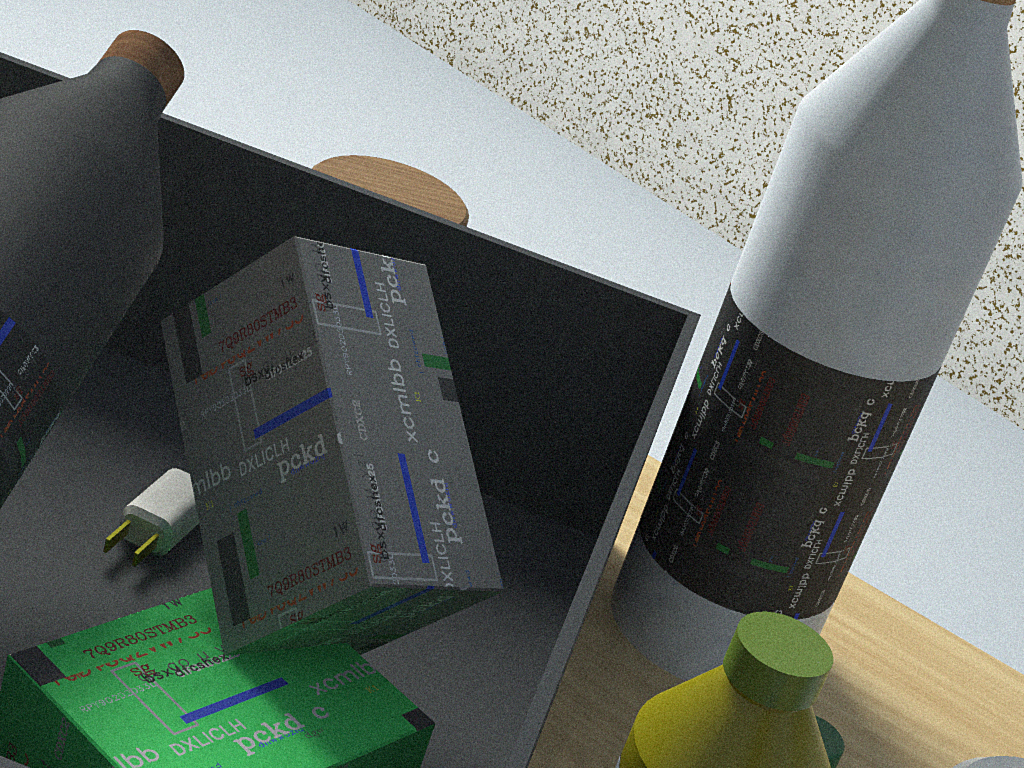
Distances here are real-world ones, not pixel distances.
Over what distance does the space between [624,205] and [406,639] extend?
9.142 ft

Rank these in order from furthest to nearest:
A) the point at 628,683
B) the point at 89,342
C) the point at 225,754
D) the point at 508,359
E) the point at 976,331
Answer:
the point at 976,331
the point at 508,359
the point at 628,683
the point at 89,342
the point at 225,754

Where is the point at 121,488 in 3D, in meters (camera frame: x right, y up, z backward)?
(-0.160, -0.043, -0.816)

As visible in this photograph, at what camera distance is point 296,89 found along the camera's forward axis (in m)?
3.555

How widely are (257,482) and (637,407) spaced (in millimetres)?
230

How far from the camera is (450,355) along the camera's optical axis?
86.6 cm

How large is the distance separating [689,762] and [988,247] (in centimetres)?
25.2

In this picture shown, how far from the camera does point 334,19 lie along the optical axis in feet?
12.831

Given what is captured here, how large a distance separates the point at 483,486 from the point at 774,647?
0.317m

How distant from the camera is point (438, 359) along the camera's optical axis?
0.706 meters

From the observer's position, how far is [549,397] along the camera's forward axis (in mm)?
863

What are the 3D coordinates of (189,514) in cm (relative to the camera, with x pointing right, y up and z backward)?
(-12.7, -5.2, -78.9)

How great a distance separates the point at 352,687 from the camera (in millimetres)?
680

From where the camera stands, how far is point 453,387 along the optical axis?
70.6cm

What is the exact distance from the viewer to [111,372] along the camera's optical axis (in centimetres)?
88.9

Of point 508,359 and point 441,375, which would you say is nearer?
point 441,375
